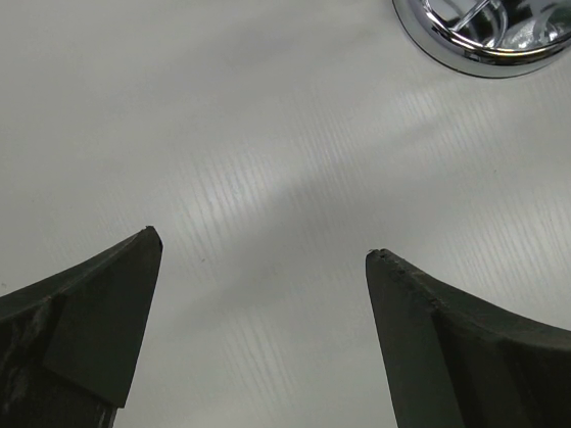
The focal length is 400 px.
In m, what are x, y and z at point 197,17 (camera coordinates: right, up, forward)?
(-0.061, 0.137, 0.274)

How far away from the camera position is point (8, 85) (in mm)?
274

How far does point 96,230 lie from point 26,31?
0.490ft

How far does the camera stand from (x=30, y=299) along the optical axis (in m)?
0.087

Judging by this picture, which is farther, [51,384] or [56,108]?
[56,108]

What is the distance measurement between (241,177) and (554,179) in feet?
0.716

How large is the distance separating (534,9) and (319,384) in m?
0.288

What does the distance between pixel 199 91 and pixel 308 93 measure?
0.250 ft

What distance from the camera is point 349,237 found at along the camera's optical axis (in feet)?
0.921

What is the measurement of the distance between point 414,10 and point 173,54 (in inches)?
6.52

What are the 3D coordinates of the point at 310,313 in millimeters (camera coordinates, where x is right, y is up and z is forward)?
(17, -69, 282)

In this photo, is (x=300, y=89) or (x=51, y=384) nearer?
(x=51, y=384)

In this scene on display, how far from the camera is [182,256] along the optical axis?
0.280 m

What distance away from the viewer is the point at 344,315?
11.12 inches

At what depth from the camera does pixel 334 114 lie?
10.93 inches

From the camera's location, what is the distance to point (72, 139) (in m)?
0.276

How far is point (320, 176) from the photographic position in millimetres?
279

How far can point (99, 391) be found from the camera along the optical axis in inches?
4.07

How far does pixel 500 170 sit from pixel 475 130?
0.033 meters

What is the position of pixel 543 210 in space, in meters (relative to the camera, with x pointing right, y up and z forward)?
(0.181, 0.002, 0.282)
